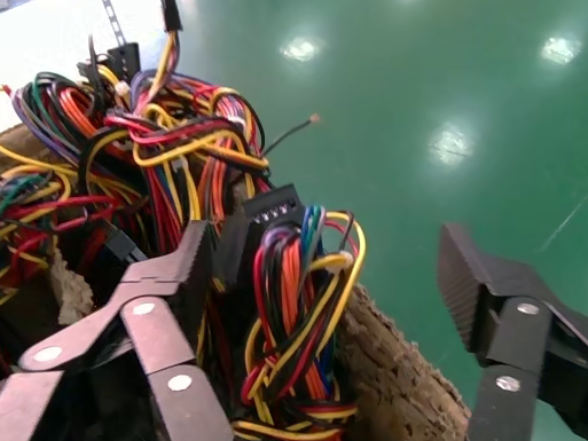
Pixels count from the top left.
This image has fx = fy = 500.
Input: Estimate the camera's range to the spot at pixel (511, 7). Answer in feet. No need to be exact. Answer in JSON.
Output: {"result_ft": 6}
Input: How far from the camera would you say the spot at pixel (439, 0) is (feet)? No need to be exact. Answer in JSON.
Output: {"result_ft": 6}
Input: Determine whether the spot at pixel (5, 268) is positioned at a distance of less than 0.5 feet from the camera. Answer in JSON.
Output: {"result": false}
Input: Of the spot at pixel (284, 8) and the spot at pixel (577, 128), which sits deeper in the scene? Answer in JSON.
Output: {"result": "spot at pixel (284, 8)"}
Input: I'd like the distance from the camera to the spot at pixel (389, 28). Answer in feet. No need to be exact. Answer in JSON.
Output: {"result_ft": 6}
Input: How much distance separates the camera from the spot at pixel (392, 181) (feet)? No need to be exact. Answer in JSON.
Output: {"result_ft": 4}
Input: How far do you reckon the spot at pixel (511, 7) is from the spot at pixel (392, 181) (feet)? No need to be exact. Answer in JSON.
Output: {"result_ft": 3}
